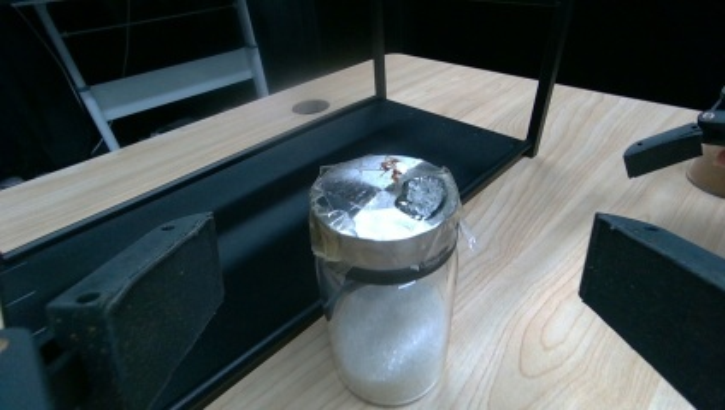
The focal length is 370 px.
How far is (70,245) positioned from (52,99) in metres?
1.758

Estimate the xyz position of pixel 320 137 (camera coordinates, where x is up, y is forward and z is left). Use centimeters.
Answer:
(7.7, 42.0, 4.7)

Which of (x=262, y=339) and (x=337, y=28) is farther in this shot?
(x=337, y=28)

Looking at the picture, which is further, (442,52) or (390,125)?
(442,52)

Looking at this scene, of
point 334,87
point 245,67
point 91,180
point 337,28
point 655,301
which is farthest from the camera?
point 245,67

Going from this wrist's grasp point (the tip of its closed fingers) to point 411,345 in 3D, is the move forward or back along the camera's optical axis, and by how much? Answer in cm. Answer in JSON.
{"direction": "forward", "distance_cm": 5.1}

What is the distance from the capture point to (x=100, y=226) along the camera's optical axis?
12.44 inches

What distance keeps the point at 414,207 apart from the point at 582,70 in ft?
3.424

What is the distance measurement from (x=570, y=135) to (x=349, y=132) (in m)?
0.251

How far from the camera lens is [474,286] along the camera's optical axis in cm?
25.6

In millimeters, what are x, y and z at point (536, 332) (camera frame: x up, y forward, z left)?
(-77, 225, -106)

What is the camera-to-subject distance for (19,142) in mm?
1619

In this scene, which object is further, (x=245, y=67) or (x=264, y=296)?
(x=245, y=67)

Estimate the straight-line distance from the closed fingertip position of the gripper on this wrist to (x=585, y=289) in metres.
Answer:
0.053

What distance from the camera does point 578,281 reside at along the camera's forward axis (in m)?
0.253

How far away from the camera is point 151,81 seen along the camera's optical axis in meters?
1.478

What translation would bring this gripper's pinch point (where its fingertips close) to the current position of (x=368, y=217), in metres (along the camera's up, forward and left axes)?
(0.003, 0.014, 0.007)

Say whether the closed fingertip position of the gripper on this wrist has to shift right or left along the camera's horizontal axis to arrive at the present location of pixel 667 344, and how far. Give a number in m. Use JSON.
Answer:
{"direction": "right", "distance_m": 0.050}

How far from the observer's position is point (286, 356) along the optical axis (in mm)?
223

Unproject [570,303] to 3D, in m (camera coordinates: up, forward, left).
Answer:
(-0.063, 0.240, -0.135)

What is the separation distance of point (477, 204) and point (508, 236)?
46mm

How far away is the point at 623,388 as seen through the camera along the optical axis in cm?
19.5

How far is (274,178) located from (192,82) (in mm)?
1430

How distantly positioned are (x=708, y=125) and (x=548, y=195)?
12.4 cm

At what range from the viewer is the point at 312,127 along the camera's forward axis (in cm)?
43.8

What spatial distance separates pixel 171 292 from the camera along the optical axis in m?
0.073

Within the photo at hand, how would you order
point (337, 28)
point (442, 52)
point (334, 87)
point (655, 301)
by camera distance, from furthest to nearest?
point (337, 28) → point (442, 52) → point (334, 87) → point (655, 301)
